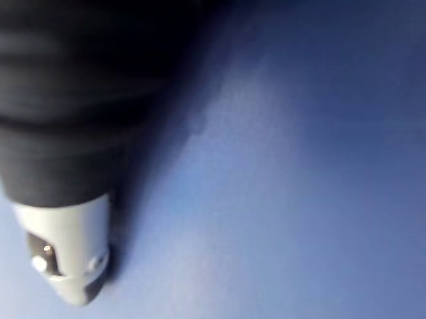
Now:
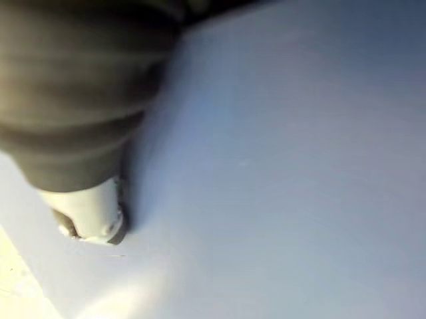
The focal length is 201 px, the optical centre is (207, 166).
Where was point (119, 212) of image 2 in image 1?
on the gripper
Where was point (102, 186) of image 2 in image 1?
moved
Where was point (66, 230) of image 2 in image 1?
on the gripper
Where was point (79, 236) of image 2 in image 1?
on the gripper
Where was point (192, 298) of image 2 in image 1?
out of view
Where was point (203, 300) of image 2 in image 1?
out of view
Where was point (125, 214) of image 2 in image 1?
on the gripper
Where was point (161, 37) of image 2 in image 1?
on the gripper
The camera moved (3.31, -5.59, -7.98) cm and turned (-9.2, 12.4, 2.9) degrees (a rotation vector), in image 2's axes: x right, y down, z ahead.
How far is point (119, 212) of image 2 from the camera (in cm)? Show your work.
In image 1: it moves with the camera, so can't triangulate
Estimated depth ≈ 8.8 cm
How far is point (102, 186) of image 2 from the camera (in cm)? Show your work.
In image 1: it moved, so can't triangulate
Estimated depth ≈ 7.2 cm
